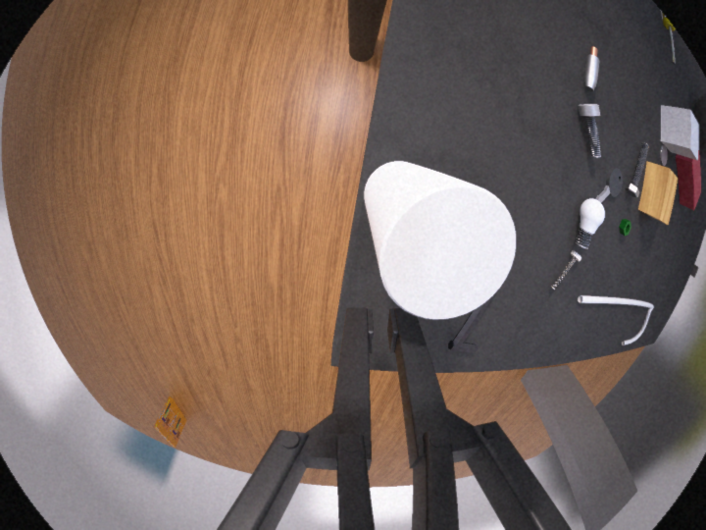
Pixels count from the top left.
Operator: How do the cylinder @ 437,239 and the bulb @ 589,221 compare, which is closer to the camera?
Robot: Should be the cylinder.
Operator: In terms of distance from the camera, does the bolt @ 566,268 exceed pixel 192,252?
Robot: No
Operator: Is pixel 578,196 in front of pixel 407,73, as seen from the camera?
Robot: No
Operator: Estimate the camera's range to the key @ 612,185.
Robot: Maybe 10.5 cm.
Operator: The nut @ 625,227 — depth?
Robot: 11.6 cm from the camera.
